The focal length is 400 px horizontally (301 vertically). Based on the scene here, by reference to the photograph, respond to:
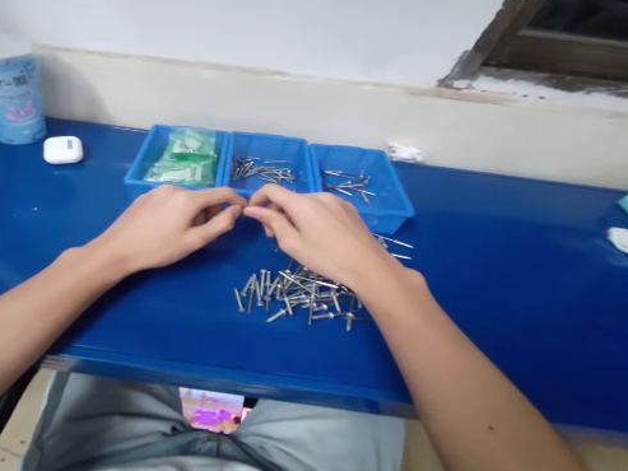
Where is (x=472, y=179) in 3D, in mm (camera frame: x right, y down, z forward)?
(216, -109, 610)

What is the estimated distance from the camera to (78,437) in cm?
43.1

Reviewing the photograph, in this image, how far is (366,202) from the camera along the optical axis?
484mm

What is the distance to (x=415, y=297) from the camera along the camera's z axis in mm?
332

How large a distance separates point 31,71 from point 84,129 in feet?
0.532

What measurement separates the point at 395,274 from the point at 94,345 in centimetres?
24.1

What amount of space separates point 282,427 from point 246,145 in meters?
0.446

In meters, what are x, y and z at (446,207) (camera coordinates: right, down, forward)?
(0.180, -0.057, 0.616)

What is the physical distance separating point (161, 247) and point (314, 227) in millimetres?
122

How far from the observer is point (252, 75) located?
46.2 centimetres

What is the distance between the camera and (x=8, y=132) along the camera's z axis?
0.394 m

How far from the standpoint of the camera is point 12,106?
1.210ft

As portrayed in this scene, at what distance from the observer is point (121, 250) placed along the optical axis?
293 mm

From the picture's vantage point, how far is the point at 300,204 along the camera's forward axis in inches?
12.85

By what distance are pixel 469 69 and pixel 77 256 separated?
513mm

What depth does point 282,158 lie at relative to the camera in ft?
1.660

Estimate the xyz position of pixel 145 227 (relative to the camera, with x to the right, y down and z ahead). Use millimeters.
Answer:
(-131, -8, 298)
